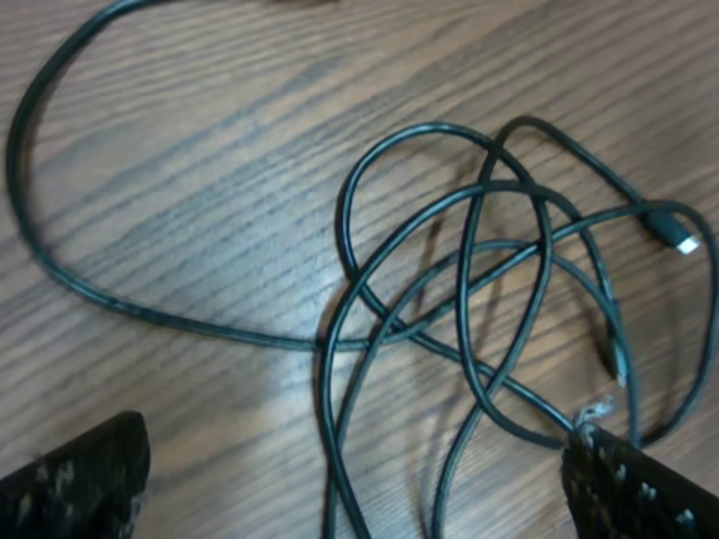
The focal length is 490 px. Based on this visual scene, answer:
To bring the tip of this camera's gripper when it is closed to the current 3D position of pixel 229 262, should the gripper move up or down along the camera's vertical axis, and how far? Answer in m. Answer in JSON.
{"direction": "up", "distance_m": 0.037}

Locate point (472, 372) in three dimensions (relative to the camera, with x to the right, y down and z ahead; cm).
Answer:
(4.5, 4.1, 19.5)

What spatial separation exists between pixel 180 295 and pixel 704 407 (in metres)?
0.26

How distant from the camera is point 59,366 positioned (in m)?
0.17

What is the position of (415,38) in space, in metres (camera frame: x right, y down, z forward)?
(0.027, -0.110, 0.231)

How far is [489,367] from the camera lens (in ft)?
0.70

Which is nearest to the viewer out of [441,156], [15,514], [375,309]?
[15,514]

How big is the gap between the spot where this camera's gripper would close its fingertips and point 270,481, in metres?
0.11

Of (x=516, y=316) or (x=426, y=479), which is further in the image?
(x=516, y=316)

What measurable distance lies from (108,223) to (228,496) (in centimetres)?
11.3

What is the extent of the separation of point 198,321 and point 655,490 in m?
0.16

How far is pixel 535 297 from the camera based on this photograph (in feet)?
0.69

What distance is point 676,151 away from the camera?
261 mm

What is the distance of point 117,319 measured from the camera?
18.1 cm

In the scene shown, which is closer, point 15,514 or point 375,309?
point 15,514

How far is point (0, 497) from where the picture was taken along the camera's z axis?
0.06 m

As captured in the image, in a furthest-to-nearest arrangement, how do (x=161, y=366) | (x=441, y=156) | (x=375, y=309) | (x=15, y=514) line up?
(x=441, y=156)
(x=375, y=309)
(x=161, y=366)
(x=15, y=514)

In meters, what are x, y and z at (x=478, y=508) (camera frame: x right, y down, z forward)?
(0.051, 0.101, 0.205)

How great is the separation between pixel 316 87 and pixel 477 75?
8.1 centimetres

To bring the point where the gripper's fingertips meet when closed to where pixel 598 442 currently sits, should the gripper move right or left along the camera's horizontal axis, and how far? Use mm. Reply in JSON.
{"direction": "right", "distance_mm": 42}

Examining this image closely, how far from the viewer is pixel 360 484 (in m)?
0.19

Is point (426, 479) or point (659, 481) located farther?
point (426, 479)

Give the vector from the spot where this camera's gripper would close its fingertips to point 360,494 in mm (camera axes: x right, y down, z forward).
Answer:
(0, 56, 98)

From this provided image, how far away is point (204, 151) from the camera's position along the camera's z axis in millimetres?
199

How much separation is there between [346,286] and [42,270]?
0.11m

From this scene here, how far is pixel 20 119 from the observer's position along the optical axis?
18.3 cm

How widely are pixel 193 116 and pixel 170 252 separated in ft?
0.19
